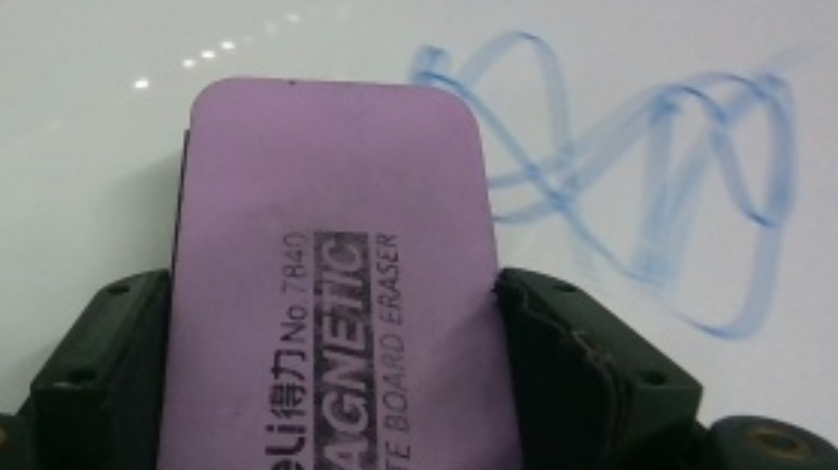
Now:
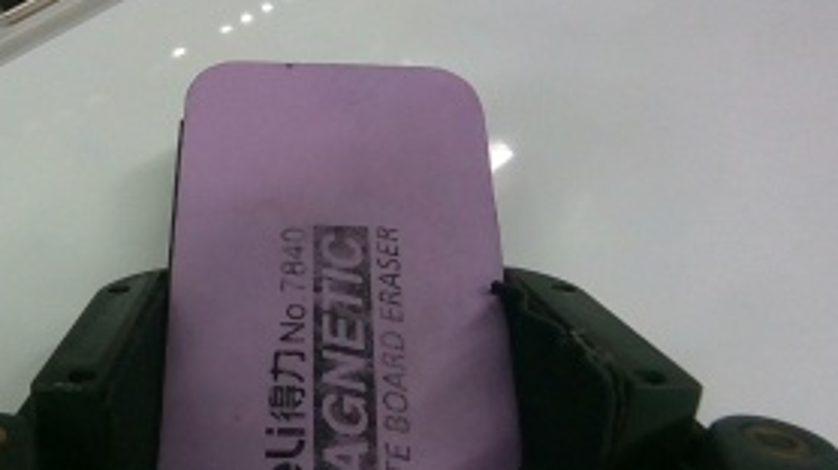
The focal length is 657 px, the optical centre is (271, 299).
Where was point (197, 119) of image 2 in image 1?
moved
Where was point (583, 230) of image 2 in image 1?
[719, 56]
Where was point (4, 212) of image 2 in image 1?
[238, 19]
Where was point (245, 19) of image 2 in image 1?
out of view
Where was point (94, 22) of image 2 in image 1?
out of view
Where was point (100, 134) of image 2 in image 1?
out of view
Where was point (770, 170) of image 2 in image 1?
out of view
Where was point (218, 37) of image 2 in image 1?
out of view
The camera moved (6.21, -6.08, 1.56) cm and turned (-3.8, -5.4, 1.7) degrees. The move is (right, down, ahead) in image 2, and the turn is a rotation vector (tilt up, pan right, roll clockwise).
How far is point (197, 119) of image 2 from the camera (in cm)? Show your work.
In image 1: it moved, so can't triangulate
Depth ≈ 9.9 cm
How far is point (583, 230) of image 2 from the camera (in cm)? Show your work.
In image 1: (719, 56)
Lens distortion: small
Corrected for the turn = (719, 56) rotated by (3.8, 5.4, -1.7) degrees = (823, -31)
Parallax in y = -31 - 230 = -261 px
Pixels from centre = -31 - 299 = -330 px
Depth = (focal length · move down - pixels from centre · move ahead) / parallax = (657 · (-6.08) - (-330) · 1.56) / (-261) = (-3994.56 - (-514.8)) / (-261) = -3479.76 / (-261) = 13.3 cm
